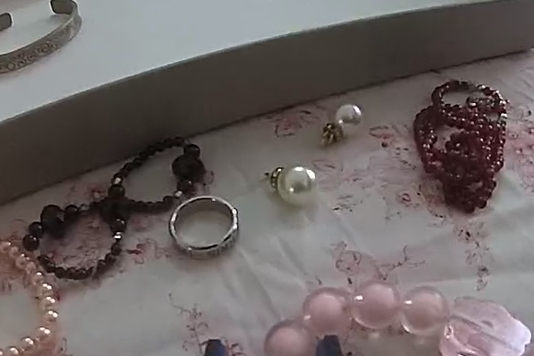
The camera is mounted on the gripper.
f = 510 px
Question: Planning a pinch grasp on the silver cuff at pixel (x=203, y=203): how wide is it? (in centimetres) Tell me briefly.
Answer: The silver cuff at pixel (x=203, y=203): about 2.2 cm.

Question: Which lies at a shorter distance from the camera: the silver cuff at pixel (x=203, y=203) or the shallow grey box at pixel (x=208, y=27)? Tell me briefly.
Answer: The silver cuff, by the look of it.

